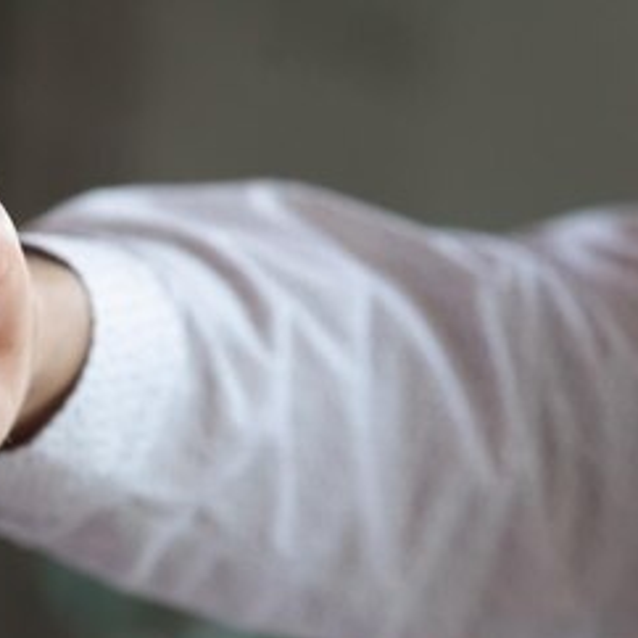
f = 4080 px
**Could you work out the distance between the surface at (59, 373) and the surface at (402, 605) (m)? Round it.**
0.2 m

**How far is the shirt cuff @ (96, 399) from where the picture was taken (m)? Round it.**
1.2 m

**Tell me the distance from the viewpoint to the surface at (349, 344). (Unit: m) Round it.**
1.3 m

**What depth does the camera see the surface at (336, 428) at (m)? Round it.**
1.3 m

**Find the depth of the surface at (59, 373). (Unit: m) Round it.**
1.2 m

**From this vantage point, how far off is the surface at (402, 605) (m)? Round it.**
1.4 m

